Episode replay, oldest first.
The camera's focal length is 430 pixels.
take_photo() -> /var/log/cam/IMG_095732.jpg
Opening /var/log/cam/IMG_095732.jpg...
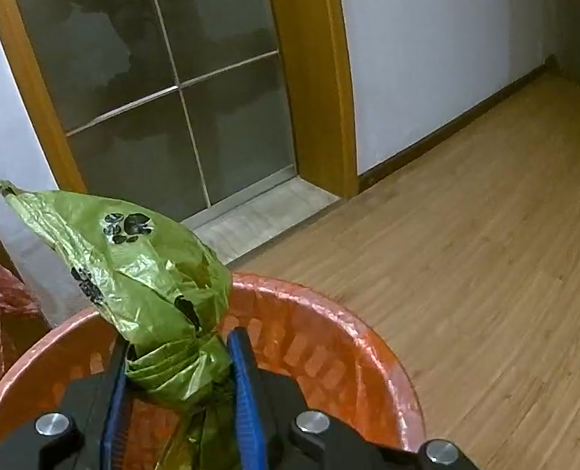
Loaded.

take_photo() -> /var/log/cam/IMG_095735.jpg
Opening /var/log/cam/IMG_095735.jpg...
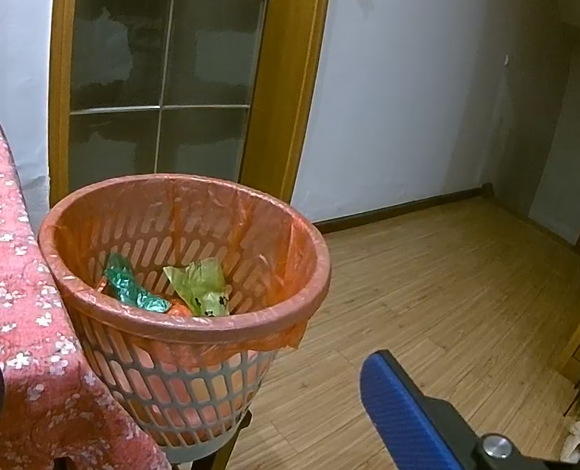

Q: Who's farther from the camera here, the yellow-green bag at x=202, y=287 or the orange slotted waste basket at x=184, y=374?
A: The yellow-green bag
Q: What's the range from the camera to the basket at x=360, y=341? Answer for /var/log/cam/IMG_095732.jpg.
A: Around 0.8 feet
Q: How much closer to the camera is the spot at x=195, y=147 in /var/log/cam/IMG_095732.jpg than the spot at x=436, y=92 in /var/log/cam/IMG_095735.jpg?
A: 4.1 feet
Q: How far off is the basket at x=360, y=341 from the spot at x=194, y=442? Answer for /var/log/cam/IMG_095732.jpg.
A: Around 0.6 feet
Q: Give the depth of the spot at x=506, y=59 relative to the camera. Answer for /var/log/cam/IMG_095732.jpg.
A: Around 9.3 feet
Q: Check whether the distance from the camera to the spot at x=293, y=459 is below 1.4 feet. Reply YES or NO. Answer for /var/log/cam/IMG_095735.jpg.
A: NO
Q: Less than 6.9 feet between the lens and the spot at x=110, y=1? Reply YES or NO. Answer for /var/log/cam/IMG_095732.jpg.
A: YES
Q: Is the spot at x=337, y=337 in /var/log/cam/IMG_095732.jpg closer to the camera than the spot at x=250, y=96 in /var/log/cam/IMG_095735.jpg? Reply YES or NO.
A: YES
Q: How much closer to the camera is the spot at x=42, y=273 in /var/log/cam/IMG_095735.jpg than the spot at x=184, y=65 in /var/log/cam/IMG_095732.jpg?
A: 3.9 feet
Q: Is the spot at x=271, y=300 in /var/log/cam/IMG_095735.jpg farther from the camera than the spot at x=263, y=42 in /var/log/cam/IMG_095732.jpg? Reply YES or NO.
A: NO
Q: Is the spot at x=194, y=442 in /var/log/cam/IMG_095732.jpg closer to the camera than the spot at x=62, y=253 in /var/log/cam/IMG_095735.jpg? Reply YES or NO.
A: YES
